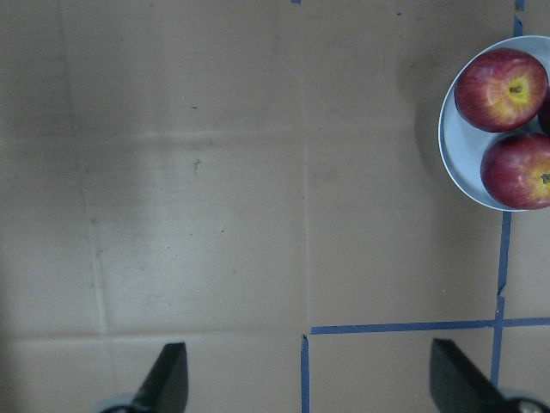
**Question:** Suppose the image is cut in two down the middle and only the right piece is saved. Is the apple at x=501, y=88 in the saved piece?
**Answer:** Yes

**Question:** To make more packing room between the gripper and the apple, which direction should the apple be pushed, as seen from the camera, right or left?
**Answer:** Right

